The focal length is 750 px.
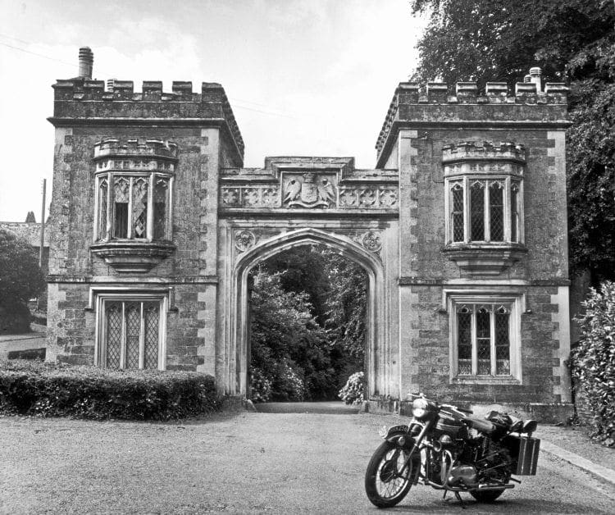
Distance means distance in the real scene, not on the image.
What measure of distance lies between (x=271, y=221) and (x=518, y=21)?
1105 centimetres

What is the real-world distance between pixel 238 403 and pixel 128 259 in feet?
12.7

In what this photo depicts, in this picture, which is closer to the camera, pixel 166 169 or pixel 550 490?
pixel 550 490

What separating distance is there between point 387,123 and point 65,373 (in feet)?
32.4

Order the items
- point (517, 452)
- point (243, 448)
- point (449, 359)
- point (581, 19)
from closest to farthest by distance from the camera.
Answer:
1. point (517, 452)
2. point (243, 448)
3. point (449, 359)
4. point (581, 19)

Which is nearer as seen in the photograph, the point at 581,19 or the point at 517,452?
the point at 517,452

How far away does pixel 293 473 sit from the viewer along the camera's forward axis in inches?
353

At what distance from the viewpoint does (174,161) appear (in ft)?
53.7

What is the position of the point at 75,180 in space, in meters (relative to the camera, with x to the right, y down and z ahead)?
(-5.10, -1.68, 16.44)

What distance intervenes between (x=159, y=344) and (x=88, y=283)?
2.02 m

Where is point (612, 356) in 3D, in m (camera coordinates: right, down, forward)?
(4.93, 1.60, 12.13)

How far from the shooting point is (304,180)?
16.6 meters

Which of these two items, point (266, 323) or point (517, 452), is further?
point (266, 323)

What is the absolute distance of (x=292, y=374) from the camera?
26953 mm

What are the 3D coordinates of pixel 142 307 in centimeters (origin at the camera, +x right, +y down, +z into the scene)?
(-358, 108, 1625)

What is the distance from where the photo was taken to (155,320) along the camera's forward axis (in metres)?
16.3

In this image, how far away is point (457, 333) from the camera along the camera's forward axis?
15.9 m

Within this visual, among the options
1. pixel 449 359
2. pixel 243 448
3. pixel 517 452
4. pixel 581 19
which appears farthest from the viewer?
pixel 581 19

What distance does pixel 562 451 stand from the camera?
11289 millimetres

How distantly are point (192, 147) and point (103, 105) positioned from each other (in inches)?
85.0

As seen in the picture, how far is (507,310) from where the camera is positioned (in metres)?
15.9

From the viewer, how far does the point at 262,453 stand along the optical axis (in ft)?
34.2

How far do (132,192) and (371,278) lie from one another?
5.51 metres
